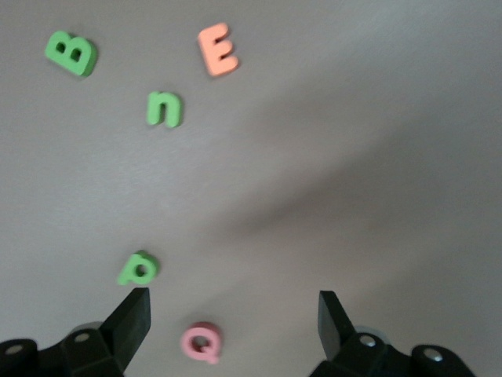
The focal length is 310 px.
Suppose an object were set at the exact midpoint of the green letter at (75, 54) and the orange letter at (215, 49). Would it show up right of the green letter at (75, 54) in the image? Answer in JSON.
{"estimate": "yes"}

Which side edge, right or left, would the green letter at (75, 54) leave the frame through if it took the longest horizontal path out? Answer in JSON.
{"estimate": "right"}

